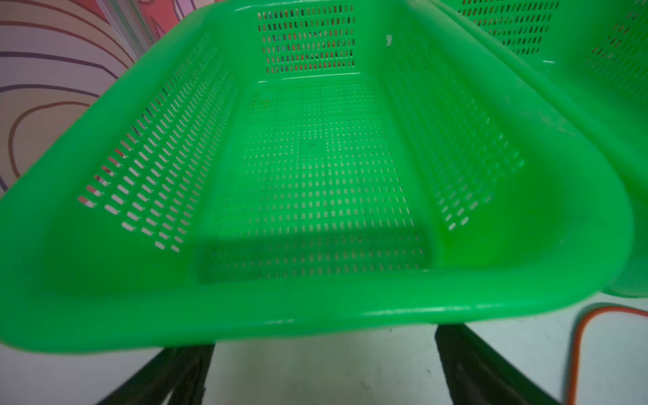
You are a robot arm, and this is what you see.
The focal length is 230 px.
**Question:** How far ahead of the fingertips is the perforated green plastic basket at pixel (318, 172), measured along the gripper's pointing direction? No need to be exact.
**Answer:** Roughly 16 centimetres ahead of the tips.

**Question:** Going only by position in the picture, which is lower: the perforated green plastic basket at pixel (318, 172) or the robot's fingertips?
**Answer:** In the picture, the robot's fingertips appear lower than the perforated green plastic basket at pixel (318, 172).

